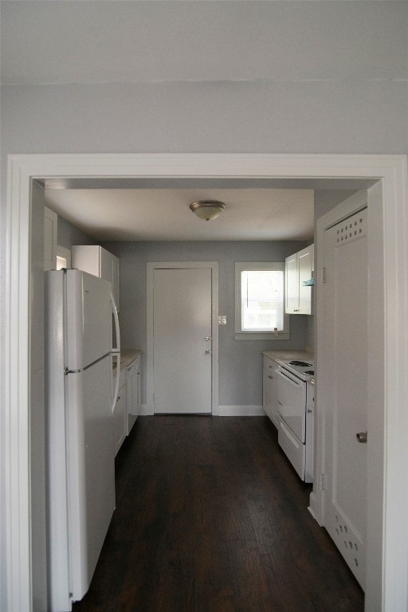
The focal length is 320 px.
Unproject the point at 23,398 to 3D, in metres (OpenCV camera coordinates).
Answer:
(-0.69, 0.36, 1.21)

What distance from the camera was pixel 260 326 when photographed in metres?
4.47

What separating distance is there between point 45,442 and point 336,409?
164 cm

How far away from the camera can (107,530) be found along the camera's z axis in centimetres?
205

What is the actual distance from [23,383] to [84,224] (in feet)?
8.54

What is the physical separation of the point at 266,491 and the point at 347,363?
1468 millimetres

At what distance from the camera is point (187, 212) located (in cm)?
301

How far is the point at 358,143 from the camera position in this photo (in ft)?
4.02

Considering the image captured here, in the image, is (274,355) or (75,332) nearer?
(75,332)

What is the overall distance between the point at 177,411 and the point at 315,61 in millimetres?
4118

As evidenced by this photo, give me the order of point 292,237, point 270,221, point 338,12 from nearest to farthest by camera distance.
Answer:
point 338,12 → point 270,221 → point 292,237

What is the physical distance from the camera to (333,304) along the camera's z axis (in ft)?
6.59

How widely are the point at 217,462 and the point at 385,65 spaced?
3137mm

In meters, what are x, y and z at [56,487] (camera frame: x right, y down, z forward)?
(-0.71, 0.87, 1.50)

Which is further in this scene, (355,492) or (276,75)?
(355,492)

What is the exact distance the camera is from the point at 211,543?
2023 millimetres

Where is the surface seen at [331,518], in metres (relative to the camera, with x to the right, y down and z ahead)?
(0.82, 1.36, 2.03)

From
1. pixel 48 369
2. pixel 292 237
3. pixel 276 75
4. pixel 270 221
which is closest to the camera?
pixel 276 75

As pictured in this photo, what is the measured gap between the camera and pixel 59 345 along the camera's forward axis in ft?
4.97

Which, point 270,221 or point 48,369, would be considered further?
point 270,221

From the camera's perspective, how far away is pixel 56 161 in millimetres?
1222

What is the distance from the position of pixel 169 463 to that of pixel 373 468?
223 centimetres

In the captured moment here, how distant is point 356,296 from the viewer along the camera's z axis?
1718 millimetres
